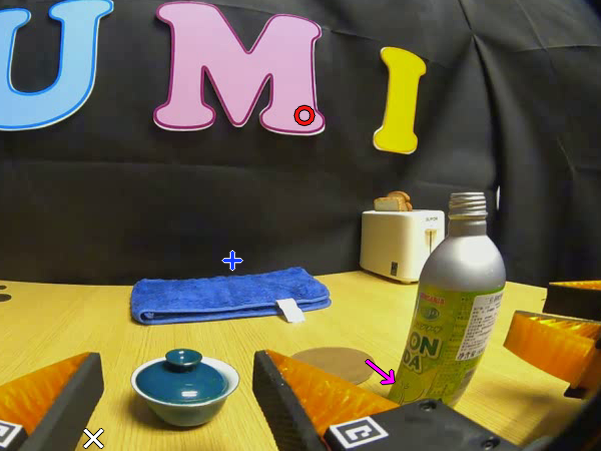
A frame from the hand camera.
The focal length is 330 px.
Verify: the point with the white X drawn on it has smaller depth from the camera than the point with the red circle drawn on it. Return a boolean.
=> True
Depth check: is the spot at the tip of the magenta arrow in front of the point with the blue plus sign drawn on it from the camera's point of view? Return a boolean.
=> True
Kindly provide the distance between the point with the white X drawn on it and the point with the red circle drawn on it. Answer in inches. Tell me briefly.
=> Estimated: 26.6 inches.
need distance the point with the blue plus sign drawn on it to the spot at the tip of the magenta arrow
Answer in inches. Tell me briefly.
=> 18.5 inches or so.
